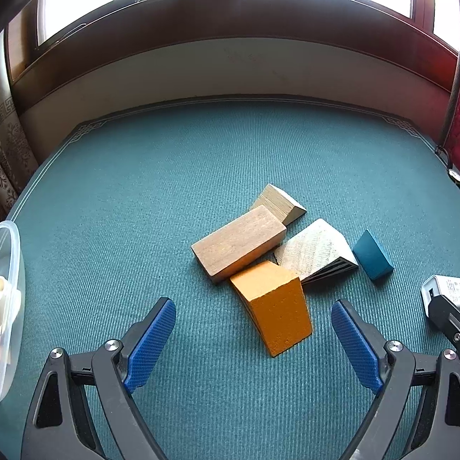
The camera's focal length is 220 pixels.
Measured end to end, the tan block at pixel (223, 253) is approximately 0.06 meters.
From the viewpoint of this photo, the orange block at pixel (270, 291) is 0.11 meters away.
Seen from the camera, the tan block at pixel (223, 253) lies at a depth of 0.14 meters.
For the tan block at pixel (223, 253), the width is 0.03 meters.
